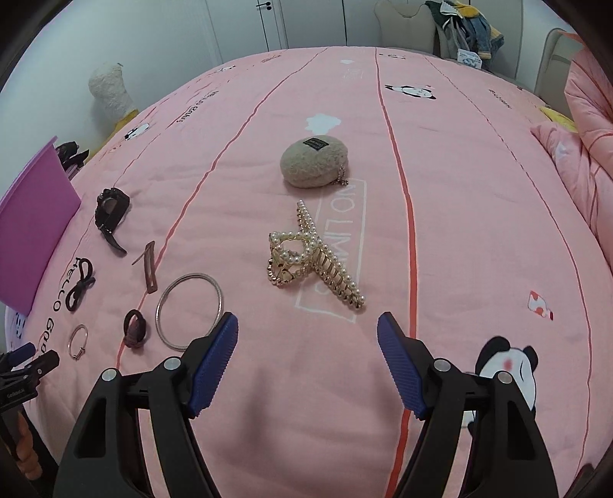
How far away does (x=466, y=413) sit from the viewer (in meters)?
0.113

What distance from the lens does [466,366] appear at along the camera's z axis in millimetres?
132

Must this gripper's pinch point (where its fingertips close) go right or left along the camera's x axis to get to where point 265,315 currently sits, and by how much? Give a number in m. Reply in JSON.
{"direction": "left", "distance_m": 0.033}

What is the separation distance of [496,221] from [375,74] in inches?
22.21

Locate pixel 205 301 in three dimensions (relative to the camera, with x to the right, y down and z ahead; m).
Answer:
(-0.087, 0.034, 0.184)

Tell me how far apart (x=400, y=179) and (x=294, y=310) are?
0.604 feet

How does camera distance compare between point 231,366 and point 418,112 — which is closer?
point 231,366

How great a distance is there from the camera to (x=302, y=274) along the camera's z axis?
0.186 meters

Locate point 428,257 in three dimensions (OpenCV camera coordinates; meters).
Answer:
(0.103, -0.003, 0.184)

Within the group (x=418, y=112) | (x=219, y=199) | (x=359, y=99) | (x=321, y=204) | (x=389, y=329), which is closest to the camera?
(x=389, y=329)

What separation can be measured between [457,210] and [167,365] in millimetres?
268

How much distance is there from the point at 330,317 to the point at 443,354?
90 millimetres

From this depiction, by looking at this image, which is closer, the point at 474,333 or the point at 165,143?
the point at 474,333

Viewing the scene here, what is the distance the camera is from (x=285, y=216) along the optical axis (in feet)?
0.735

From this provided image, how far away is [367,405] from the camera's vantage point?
0.427ft

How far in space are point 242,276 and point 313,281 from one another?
0.060 meters

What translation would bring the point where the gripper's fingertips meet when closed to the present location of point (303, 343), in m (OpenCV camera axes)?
(-0.005, 0.021, 0.029)

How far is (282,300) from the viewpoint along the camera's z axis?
0.177m

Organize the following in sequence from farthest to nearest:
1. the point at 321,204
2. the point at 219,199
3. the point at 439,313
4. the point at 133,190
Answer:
the point at 133,190, the point at 219,199, the point at 321,204, the point at 439,313

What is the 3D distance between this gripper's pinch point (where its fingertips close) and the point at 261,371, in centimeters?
5.6

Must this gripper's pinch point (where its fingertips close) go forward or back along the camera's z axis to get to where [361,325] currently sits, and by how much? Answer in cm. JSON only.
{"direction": "forward", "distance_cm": 3.2}

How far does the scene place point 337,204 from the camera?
0.225 meters

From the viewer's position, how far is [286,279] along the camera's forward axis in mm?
179

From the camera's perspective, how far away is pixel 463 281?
0.168m

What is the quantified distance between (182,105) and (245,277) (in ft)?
2.189

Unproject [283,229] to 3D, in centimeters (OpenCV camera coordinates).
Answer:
(-2.3, -2.9, 21.5)

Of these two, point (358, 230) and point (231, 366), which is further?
point (358, 230)
